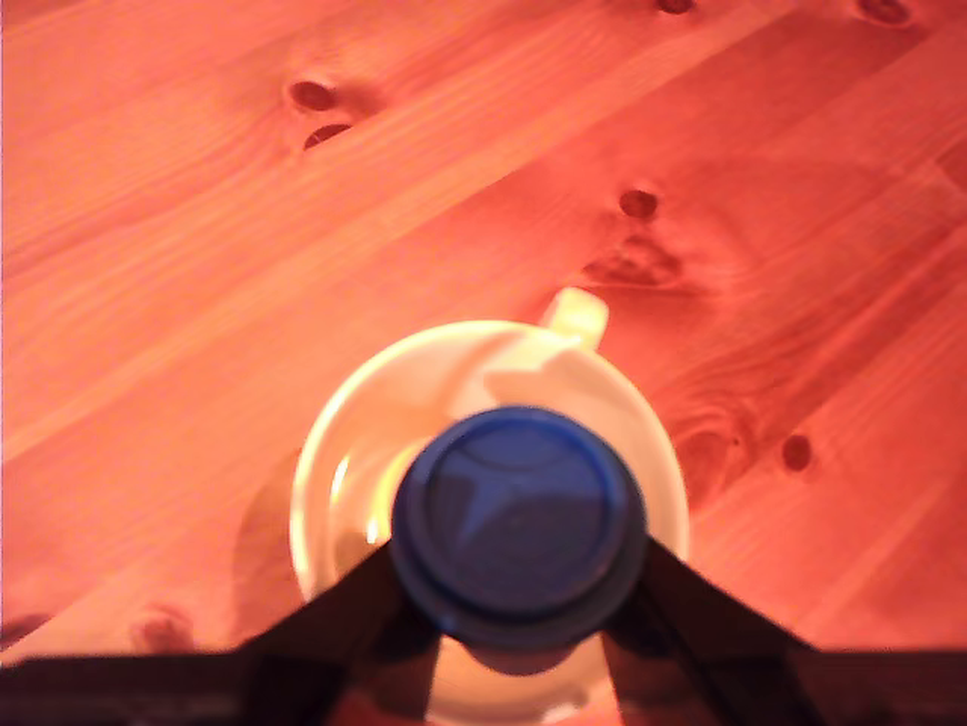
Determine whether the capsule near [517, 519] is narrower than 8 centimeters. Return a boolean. true
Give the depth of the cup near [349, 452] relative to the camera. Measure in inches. 5.9
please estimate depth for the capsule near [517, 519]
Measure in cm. 8.9
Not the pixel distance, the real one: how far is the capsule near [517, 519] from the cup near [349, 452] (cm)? 6.9
